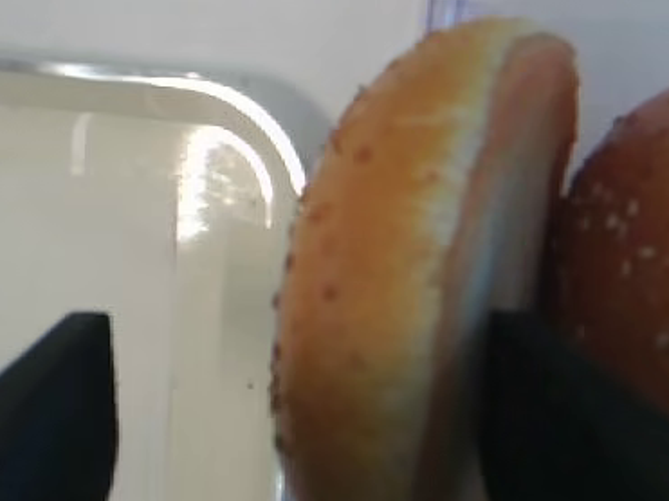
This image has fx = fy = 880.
### Can you tell how far pixel (x=215, y=348) is from the camera, in inches? Return JSON.
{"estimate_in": 8.4}

### Compared to pixel (x=399, y=400), how much farther from the lens is pixel (x=60, y=200), in inches? Return JSON.
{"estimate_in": 4.2}

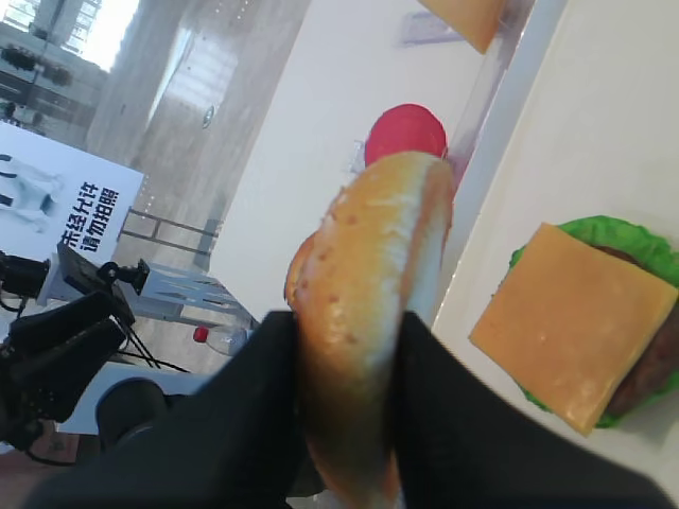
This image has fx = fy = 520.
### Can you tell how far pixel (x=16, y=362) is from the camera, in inches? Return JSON.
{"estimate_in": 14.6}

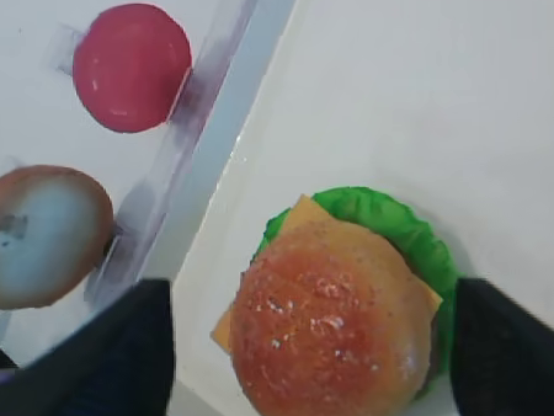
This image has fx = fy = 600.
### Can you tell how far pixel (x=552, y=113) is from the camera, in inches? Return JSON.
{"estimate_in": 11.1}

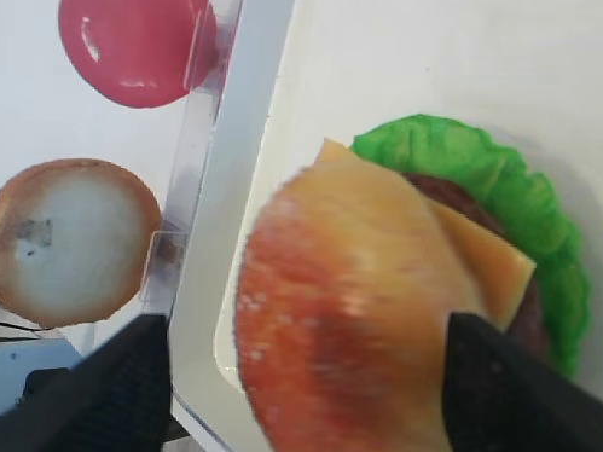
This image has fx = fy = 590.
### Can you tell how far pixel (x=498, y=17) is from the camera, in inches? Return JSON.
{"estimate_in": 8.3}

